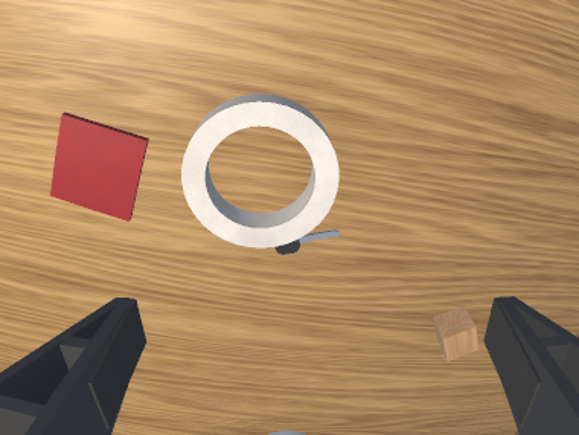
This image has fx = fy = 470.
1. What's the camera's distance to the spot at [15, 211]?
34.9cm
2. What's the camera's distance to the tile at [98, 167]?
32.8cm
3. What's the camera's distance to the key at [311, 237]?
36.7cm
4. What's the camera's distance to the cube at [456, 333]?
39.0cm
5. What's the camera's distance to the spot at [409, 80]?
31.5cm
